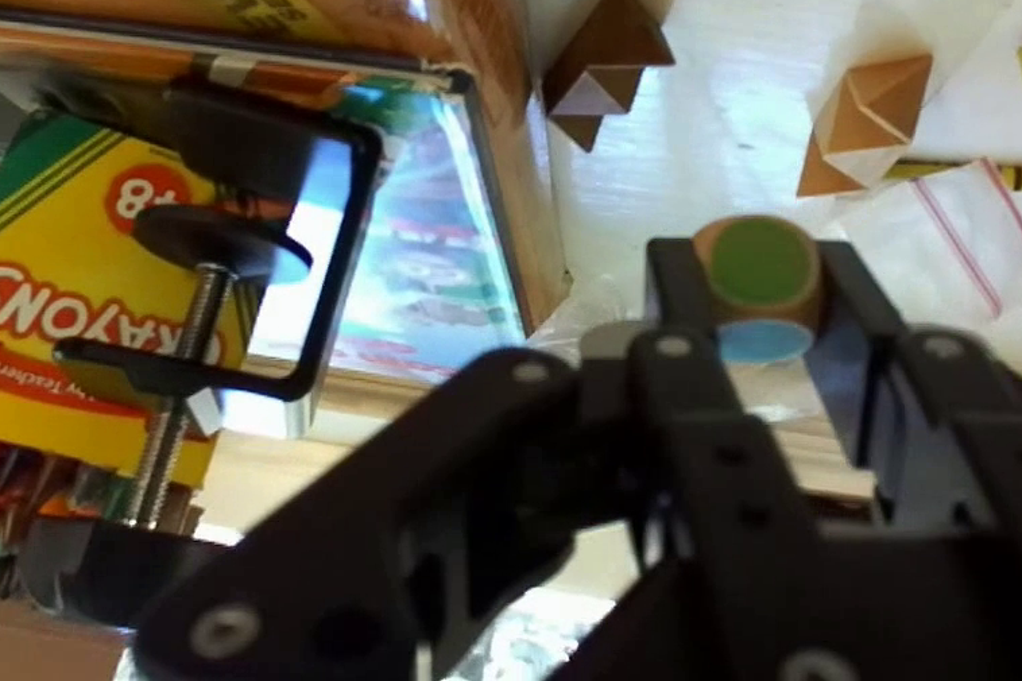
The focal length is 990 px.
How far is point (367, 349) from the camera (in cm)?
42.4
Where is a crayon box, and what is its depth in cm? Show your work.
Position in the image: (53, 277)
Opposite edges: (8, 442), (111, 131)
Span in the image = sqrt((111 - 8)^2 + (442 - 131)^2) = 328 px
Physical span: about 8.3 cm
Depth = focal length * physical span / span in the image = 990 * 8.3 / 328 = 25.1 cm
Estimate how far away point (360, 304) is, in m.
0.372
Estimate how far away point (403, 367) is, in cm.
44.1
